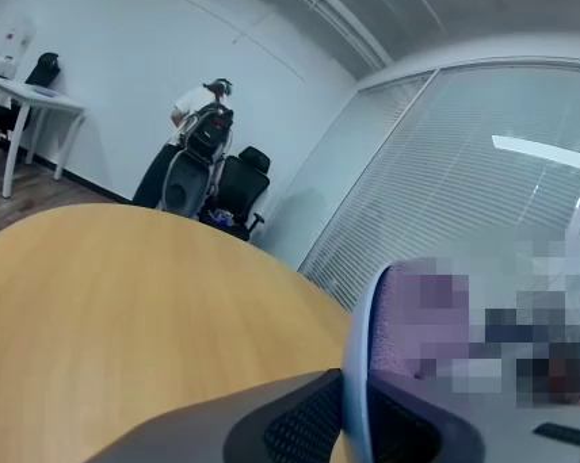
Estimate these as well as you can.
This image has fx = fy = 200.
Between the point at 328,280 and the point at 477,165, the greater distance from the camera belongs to the point at 328,280.
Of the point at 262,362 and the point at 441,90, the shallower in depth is the point at 262,362.
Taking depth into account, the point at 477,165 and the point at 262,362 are 39.1 inches apart.
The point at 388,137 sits 47.7 inches from the camera.
